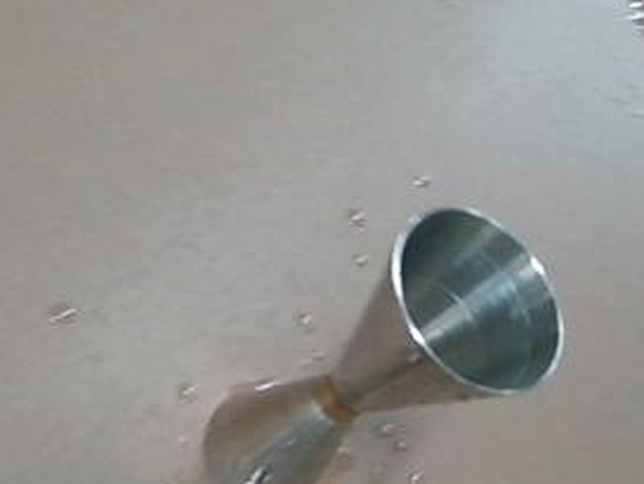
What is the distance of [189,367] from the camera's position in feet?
0.976

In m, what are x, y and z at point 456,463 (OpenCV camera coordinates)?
(0.050, 0.082, 0.331)

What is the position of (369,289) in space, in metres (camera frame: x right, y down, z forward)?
(0.019, 0.019, 0.353)

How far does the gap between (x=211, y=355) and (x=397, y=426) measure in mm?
74

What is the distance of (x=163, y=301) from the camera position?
1.002 feet

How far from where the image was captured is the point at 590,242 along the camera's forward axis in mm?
439

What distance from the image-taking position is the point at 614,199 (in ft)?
1.529

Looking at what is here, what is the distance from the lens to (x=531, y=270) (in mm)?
223

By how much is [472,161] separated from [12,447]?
0.811 ft

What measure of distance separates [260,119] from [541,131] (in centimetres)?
16.4

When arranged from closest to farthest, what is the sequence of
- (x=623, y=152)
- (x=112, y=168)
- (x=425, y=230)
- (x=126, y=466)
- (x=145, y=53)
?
(x=425, y=230), (x=126, y=466), (x=112, y=168), (x=145, y=53), (x=623, y=152)

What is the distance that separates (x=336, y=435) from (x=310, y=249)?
0.079m

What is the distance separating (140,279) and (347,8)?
0.189 metres

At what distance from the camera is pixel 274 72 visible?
1.269 ft

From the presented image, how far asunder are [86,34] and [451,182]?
16.4 centimetres

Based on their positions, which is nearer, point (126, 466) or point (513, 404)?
point (126, 466)

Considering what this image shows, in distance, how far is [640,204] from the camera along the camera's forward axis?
476 millimetres

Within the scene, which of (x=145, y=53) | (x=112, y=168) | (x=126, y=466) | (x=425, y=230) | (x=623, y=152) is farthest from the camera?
(x=623, y=152)

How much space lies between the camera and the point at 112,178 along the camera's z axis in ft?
1.048

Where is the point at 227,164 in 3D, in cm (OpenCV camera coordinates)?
(-3.5, -2.9, 34.9)

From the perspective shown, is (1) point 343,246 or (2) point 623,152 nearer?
(1) point 343,246

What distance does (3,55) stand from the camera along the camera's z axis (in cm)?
32.3

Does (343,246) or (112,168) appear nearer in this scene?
(112,168)
